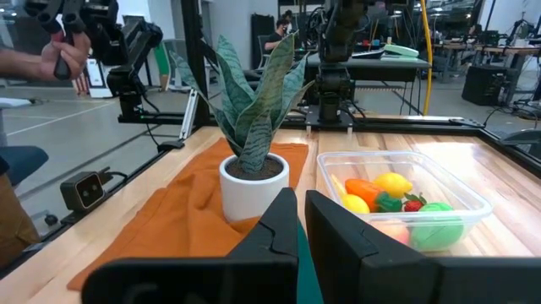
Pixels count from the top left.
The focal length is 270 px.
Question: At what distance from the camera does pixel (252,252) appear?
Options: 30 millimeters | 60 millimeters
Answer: 60 millimeters

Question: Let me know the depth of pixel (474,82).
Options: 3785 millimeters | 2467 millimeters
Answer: 3785 millimeters

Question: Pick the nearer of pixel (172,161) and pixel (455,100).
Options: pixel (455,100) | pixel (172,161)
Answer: pixel (172,161)

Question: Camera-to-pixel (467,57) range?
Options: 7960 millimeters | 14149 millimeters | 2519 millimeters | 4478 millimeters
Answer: 4478 millimeters

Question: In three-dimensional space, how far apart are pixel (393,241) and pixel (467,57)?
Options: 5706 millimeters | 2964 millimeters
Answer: 5706 millimeters

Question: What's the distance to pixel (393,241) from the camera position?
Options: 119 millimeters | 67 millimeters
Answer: 67 millimeters

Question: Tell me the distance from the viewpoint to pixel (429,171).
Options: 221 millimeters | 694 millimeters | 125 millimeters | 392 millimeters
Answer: 392 millimeters

